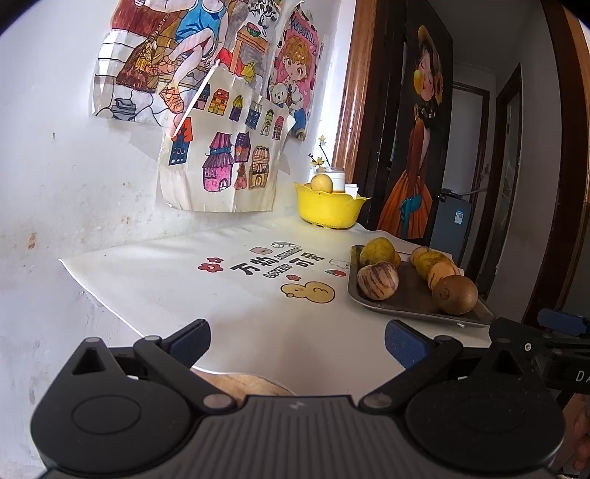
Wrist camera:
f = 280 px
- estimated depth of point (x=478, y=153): 82.1 in
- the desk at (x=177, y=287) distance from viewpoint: 10.3 in
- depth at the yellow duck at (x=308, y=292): 12.4 in
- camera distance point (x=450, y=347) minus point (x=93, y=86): -5.2 in
